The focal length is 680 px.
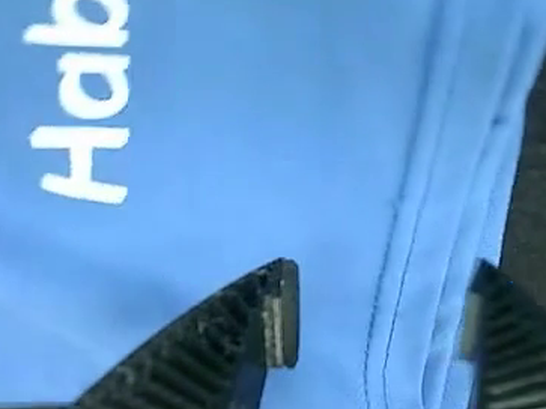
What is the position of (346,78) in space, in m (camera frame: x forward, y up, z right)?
(0.152, 0.028, 0.017)

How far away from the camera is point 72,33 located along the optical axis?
0.153 m

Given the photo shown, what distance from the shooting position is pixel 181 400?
9.7 centimetres

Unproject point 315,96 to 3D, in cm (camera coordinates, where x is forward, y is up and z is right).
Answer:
(15.4, 2.4, 1.0)

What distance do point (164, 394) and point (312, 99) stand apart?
0.259 feet

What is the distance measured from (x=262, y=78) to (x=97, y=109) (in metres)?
0.039

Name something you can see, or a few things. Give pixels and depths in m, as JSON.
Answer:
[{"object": "blue shirt", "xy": [215, 50], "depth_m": 0.152}]

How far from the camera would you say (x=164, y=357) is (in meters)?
0.105

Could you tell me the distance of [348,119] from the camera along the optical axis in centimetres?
15.5

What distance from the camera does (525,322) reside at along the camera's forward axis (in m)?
0.108

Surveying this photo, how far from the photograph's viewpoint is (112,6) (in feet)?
0.494

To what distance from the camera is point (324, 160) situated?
0.158 meters

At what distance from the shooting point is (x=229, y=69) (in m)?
0.153
